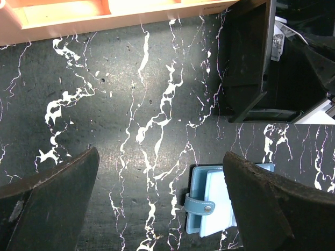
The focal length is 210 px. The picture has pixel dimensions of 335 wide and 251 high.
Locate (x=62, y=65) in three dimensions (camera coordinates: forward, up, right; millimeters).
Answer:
(232, 67, -117)

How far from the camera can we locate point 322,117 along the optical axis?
1.083 feet

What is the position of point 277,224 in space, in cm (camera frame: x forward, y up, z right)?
(7.8, -3.7, 4.1)

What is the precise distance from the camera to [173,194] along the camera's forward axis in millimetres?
301

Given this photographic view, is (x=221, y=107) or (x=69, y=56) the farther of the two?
(x=221, y=107)

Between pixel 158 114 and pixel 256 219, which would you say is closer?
pixel 256 219

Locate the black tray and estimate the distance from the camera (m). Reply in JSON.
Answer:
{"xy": [247, 61], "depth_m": 0.267}

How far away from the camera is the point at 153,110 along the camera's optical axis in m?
0.277

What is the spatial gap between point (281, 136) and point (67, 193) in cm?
36.2

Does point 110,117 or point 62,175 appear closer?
point 62,175

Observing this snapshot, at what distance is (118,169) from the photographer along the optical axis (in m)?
0.268

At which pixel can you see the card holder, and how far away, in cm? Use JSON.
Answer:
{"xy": [209, 204], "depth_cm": 28.7}

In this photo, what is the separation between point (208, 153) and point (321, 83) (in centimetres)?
16.4

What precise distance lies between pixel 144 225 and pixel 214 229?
0.104 metres

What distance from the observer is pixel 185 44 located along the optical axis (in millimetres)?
282

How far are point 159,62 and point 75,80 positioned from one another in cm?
10.5

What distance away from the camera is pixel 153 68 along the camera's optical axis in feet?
0.887

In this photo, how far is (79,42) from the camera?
0.236 m

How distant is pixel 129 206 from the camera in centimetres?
27.9
